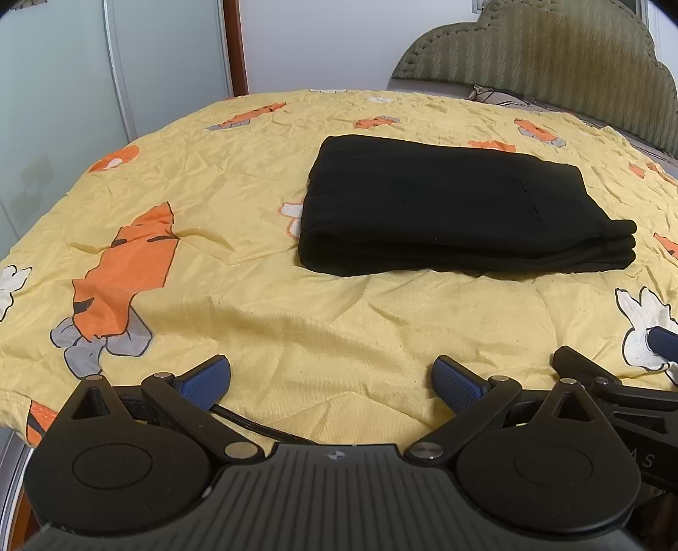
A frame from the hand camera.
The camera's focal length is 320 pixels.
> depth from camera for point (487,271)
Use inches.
7.4 in.
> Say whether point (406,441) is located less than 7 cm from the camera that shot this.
No.
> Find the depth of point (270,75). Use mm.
1305 mm.
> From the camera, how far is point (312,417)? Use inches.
5.1 in.
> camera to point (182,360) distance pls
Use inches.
5.8 in.
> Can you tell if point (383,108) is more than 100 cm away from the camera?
No.
